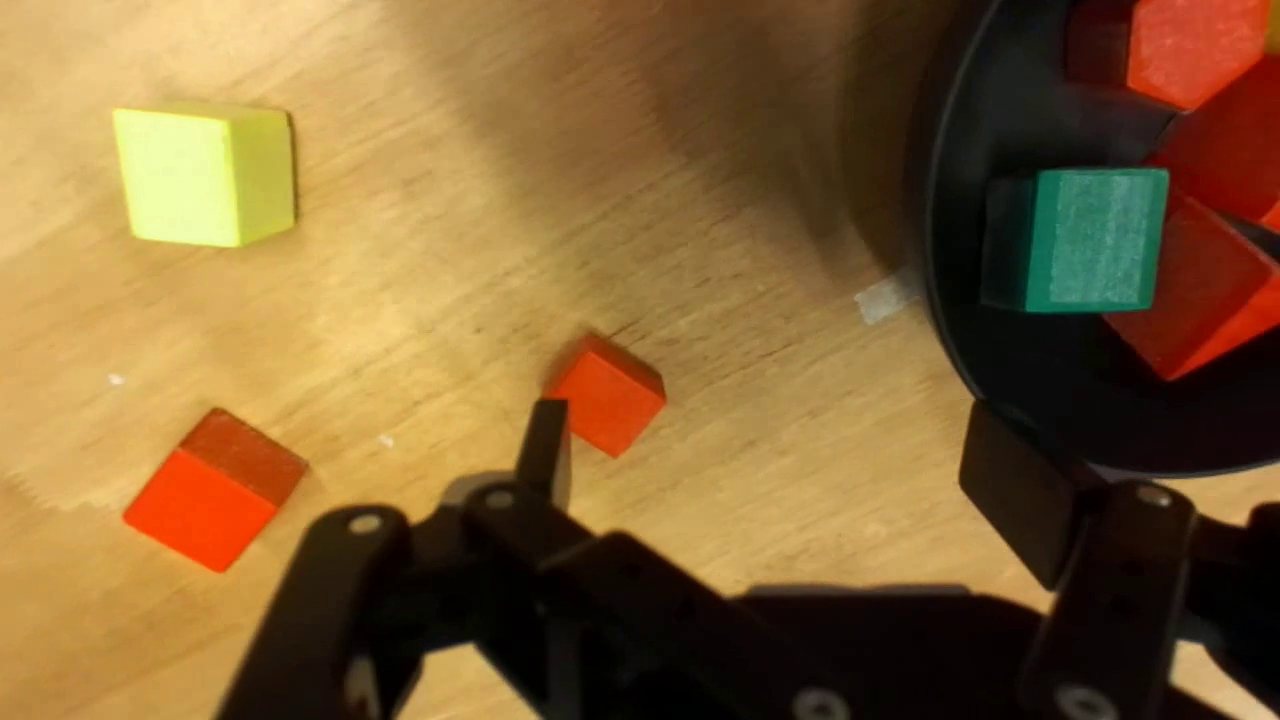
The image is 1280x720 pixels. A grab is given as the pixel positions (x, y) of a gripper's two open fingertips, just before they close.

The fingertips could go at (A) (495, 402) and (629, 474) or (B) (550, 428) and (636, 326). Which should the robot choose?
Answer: B

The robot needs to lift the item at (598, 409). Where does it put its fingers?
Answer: [[528, 387], [696, 386]]

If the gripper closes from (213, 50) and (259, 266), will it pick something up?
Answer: Yes

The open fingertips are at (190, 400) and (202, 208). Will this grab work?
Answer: No

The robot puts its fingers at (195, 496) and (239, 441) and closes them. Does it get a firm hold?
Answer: No

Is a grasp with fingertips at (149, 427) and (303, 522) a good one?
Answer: Yes

